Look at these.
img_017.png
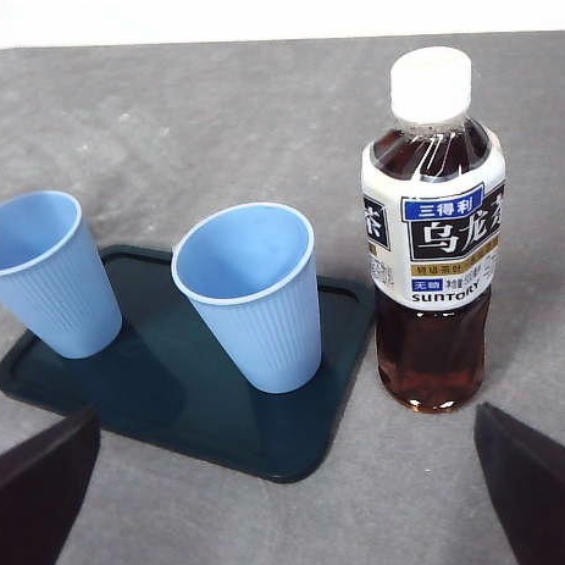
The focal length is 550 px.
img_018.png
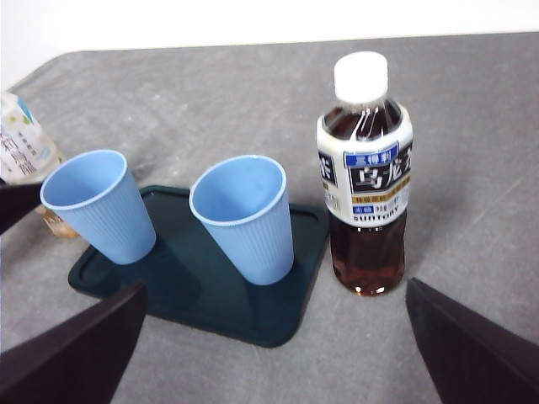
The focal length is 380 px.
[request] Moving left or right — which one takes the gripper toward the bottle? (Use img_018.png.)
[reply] right
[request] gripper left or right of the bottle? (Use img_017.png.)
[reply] left
